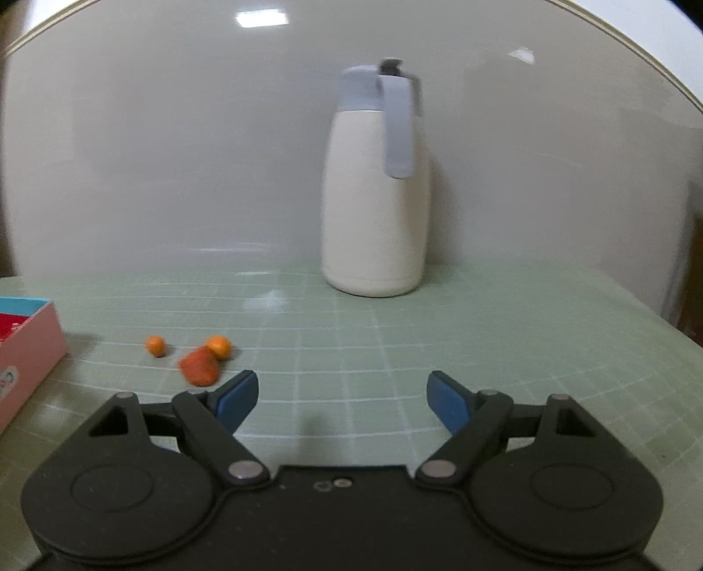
[request] distance from camera to the table at pixel column 505, row 333 (inches)?
[reply] 12.1 inches or so.
[request] distance from camera to the big plain wall at pixel column 175, row 153 (inches)?
[reply] 16.1 inches or so.
[request] distance from camera to the tall cream jug at pixel column 374, row 197 (inches)?
[reply] 12.7 inches or so.
[request] distance from camera to pixel column 96, row 127 (inches)?
[reply] 14.5 inches or so.
[request] distance from camera to pixel column 427, row 203 (inches)?
[reply] 14.0 inches or so.
[request] distance from camera to pixel column 248, row 181 (inches)?
[reply] 17.2 inches or so.
[request] What depth would a depth sensor at the camera report for pixel column 443, row 348 (inches)?
[reply] Around 11.2 inches.
